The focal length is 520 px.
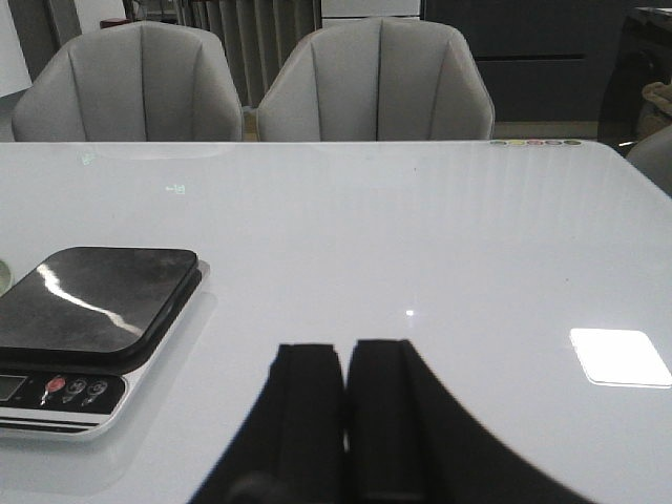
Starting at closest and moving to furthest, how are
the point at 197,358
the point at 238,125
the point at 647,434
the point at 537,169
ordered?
the point at 647,434 < the point at 197,358 < the point at 537,169 < the point at 238,125

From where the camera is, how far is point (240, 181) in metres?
0.729

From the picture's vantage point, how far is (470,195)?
2.150ft

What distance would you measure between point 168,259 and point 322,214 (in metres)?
0.217

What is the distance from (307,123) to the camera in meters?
1.133

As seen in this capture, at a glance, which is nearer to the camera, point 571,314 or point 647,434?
point 647,434

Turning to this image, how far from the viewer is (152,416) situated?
0.345 m

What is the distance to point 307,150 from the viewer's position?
2.766ft

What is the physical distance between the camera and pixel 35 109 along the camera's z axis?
43.38 inches

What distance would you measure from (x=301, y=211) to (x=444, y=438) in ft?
1.825

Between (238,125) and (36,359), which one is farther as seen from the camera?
(238,125)

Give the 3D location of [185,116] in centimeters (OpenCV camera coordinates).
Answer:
(-33.1, -27.8, 116.7)

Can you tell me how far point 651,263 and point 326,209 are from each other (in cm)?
34.7

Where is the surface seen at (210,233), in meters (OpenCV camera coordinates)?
(-0.139, -0.007, 0.587)

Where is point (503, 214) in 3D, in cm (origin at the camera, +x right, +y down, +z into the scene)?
(19.8, -2.9, 60.3)

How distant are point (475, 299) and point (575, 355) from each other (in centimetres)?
9.4

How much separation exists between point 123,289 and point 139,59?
938 mm

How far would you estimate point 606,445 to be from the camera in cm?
31.5

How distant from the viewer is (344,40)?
1132 mm

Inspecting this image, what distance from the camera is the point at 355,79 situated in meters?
1.142

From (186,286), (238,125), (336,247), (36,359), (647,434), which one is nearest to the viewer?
(647,434)

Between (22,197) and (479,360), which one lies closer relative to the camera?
(479,360)

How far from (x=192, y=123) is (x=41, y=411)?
92.4 cm
